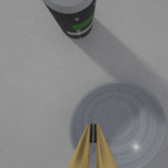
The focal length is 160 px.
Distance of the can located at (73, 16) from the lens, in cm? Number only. 14.4
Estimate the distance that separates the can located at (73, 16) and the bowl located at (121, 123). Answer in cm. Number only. 20.0
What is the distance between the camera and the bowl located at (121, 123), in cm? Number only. 27.6
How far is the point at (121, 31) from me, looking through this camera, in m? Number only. 0.263
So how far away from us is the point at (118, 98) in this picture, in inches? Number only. 10.6
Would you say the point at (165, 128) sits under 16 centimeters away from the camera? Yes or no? no
